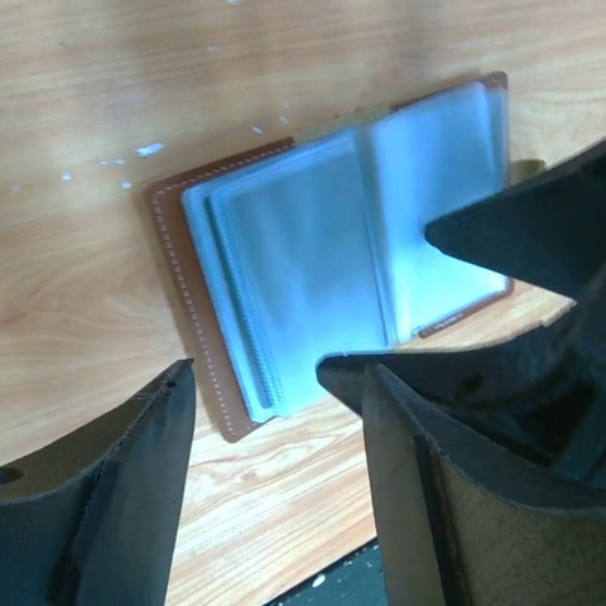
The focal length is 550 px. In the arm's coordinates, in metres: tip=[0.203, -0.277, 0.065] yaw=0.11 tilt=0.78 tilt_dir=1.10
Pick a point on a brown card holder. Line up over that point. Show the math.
Brown card holder: at (200, 331)
Going straight down, the gripper lands at: (209, 325)
Error right in the picture: about -0.003 m
Error up in the picture: about -0.002 m
Picture right, in the arm's axes = (cos(yaw), sin(yaw)) = (cos(0.11), sin(0.11)) = (0.994, 0.110)
Picture up, in the arm's axes = (-sin(yaw), cos(yaw)) = (-0.110, 0.994)
Move = error right * picture right + error up * picture up = -0.003 * (0.994, 0.110) + (-0.002) * (-0.110, 0.994) = (-0.003, -0.002) m
Goal = tip + move = (0.203, -0.277) + (-0.003, -0.002) = (0.200, -0.279) m
Length of the move = sqrt((-0.003)^2 + (-0.002)^2) = 0.004 m
Lined up already (within 0.02 m)? 0.004 < 0.02, so yes
